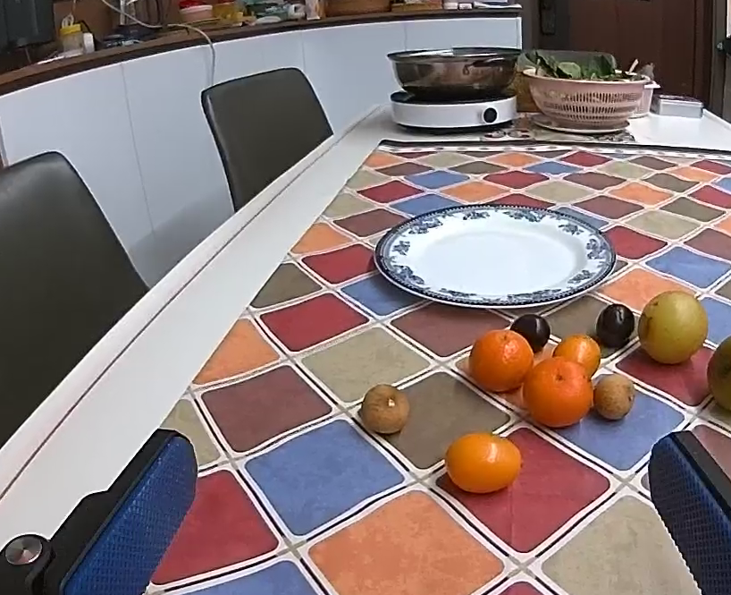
Distance between point (481, 84) and point (229, 582) please
In centimetres, please. No need to be exact. Answer: Roughly 91 centimetres
Distance between point (165, 148) and point (328, 321) please
In centimetres, please. No need to be exact. Answer: Roughly 103 centimetres
Distance between point (520, 106) and point (679, 74) please
In centimetres, please. No need to be exact. Answer: Roughly 174 centimetres
How far off is point (679, 74) from whoever took this picture (centimetres)? No need to be exact. Answer: Roughly 216 centimetres
